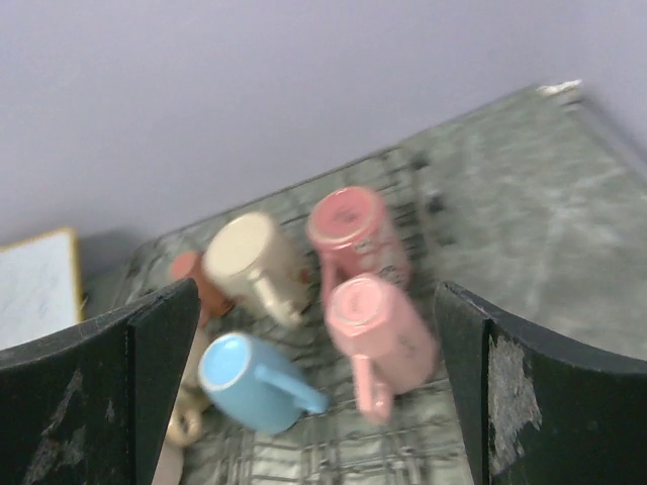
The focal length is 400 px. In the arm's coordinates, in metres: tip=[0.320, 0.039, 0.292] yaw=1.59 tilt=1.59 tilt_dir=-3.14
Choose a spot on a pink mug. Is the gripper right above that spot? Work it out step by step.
Pink mug: at (376, 327)
Where the gripper would land: (464, 453)
Offset right in the picture ≈ -0.034 m
Offset up in the picture ≈ 0.073 m
Picture right, in the arm's axes = (cos(yaw), sin(yaw)) = (cos(1.59), sin(1.59)) = (-0.019, 1.000)
Picture up, in the arm's axes = (-sin(yaw), cos(yaw)) = (-1.000, -0.019)
Move = offset right × picture right + offset up × picture up = -0.034 × (-0.019, 1.000) + 0.073 × (-1.000, -0.019) = (-0.072, -0.035) m
Goal = tip + move = (0.320, 0.039) + (-0.072, -0.035) = (0.248, 0.004) m
Distance to move = √((-0.072)² + (-0.035)²) = 0.080 m
Lined up (within 0.02 m)? 0.080 ≥ 0.02, so no
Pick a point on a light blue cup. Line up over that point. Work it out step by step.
Light blue cup: at (246, 376)
Where the gripper would land: (464, 453)
Offset right in the picture ≈ -0.164 m
Offset up in the picture ≈ 0.057 m
Picture right, in the arm's axes = (cos(yaw), sin(yaw)) = (cos(1.59), sin(1.59)) = (-0.019, 1.000)
Picture up, in the arm's axes = (-sin(yaw), cos(yaw)) = (-1.000, -0.019)
Move = offset right × picture right + offset up × picture up = -0.164 × (-0.019, 1.000) + 0.057 × (-1.000, -0.019) = (-0.054, -0.165) m
Goal = tip + move = (0.320, 0.039) + (-0.054, -0.165) = (0.266, -0.126) m
Distance to move = √((-0.054)² + (-0.165)²) = 0.174 m
Lined up to begin with (within 0.02 m)? 0.174 ≥ 0.02, so no
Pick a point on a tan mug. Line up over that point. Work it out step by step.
Tan mug: at (250, 260)
Where the gripper would land: (464, 453)
Offset right in the picture ≈ -0.174 m
Offset up in the picture ≈ 0.188 m
Picture right, in the arm's axes = (cos(yaw), sin(yaw)) = (cos(1.59), sin(1.59)) = (-0.019, 1.000)
Picture up, in the arm's axes = (-sin(yaw), cos(yaw)) = (-1.000, -0.019)
Move = offset right × picture right + offset up × picture up = -0.174 × (-0.019, 1.000) + 0.188 × (-1.000, -0.019) = (-0.185, -0.178) m
Goal = tip + move = (0.320, 0.039) + (-0.185, -0.178) = (0.135, -0.139) m
Distance to move = √((-0.185)² + (-0.178)²) = 0.257 m
Lined up to begin with (within 0.02 m)? 0.257 ≥ 0.02, so no
